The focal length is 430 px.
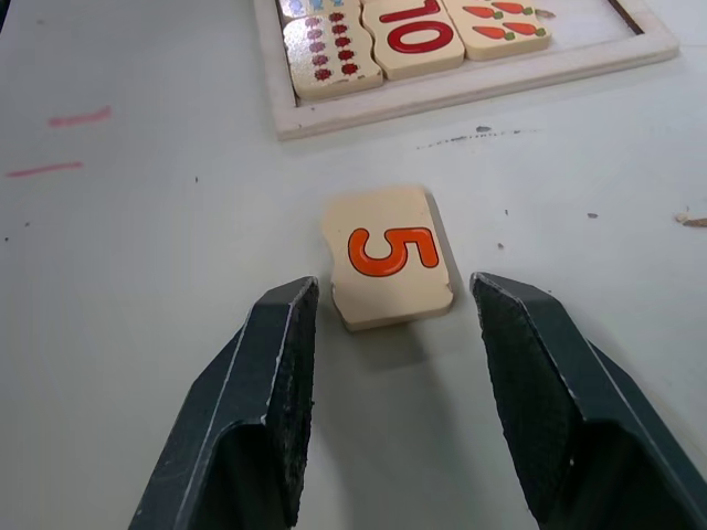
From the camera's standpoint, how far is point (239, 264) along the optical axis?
0.109m

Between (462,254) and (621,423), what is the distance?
5.5cm

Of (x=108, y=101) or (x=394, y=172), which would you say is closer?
(x=394, y=172)

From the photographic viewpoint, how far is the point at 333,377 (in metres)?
0.094

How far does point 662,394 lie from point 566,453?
43 millimetres

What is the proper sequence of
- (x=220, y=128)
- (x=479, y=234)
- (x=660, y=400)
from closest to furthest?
1. (x=660, y=400)
2. (x=479, y=234)
3. (x=220, y=128)

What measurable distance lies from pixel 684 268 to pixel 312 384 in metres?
0.090

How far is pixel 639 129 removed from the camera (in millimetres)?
120

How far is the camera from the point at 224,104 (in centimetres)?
13.7

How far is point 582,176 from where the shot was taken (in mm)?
115

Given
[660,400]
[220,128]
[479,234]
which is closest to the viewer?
[660,400]

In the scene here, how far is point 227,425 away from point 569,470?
0.048 metres

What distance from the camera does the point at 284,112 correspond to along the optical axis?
13.1 cm

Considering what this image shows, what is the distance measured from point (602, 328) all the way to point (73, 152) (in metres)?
0.155

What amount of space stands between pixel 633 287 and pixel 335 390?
0.072 meters

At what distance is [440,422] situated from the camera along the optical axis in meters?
0.088

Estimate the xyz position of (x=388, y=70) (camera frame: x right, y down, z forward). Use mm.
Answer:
(10, -59, 132)

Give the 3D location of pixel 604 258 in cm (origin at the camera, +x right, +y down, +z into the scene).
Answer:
(6.0, 0.0, 10.3)

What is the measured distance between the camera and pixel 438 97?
0.422ft

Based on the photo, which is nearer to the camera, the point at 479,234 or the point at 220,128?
the point at 479,234

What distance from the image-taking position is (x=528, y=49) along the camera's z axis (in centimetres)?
13.5

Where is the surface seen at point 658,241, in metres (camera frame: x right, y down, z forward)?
(0.074, -0.005, 0.104)

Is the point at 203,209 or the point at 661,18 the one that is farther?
the point at 661,18
